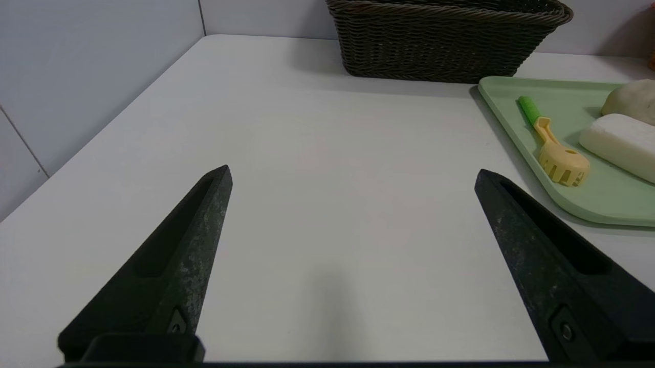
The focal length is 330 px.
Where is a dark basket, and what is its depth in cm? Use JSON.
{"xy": [445, 41], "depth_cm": 40.3}
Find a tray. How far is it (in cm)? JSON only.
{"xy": [563, 204], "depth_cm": 26.3}
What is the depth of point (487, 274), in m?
0.22
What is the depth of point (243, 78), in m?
0.44
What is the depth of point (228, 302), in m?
0.20
